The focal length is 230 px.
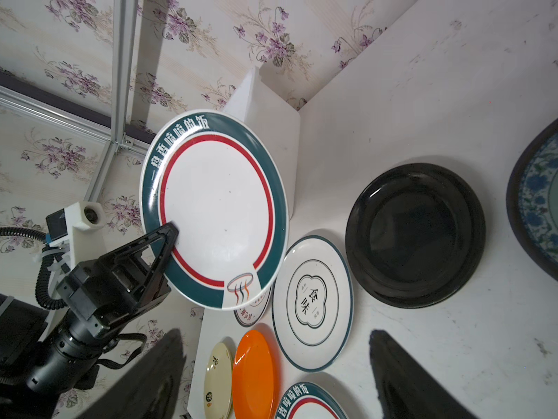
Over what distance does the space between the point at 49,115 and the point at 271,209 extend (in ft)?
2.771

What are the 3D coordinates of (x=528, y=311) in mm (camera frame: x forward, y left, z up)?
(184, -190, -73)

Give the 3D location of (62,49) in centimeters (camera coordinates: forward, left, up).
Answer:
(56.6, 53.8, 37.2)

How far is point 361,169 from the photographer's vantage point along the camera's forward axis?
35.9 centimetres

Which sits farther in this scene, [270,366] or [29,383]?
[270,366]

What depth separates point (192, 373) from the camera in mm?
729

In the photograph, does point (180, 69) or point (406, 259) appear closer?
point (406, 259)

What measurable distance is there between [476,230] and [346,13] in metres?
0.407

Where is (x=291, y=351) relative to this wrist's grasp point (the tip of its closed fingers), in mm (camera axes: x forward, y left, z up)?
(267, -22, -153)

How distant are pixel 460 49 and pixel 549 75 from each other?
10.2 centimetres

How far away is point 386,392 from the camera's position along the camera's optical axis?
8.2cm

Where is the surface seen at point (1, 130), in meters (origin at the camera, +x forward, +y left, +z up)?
(0.613, 0.749, 0.199)

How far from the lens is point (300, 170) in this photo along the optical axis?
494mm

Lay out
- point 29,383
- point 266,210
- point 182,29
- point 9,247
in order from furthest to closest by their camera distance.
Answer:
point 9,247
point 182,29
point 29,383
point 266,210

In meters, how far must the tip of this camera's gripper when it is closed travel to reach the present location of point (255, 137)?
0.141

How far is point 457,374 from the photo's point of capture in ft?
0.682

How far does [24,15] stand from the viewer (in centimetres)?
50.6

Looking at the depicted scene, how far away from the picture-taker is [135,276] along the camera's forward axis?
9.62 inches

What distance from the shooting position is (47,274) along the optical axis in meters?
0.260

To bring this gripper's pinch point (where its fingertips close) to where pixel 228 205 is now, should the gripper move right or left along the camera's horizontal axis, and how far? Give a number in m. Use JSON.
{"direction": "left", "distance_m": 0.045}

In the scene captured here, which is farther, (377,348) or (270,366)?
(270,366)

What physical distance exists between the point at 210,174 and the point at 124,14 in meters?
0.402

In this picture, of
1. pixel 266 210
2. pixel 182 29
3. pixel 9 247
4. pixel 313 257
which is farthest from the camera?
pixel 9 247

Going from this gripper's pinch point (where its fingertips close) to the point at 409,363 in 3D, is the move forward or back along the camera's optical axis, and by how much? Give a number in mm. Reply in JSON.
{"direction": "back", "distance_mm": 20}

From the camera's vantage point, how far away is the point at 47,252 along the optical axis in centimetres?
25.8

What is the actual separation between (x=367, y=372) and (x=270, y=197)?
0.737ft

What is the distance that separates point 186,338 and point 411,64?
864mm
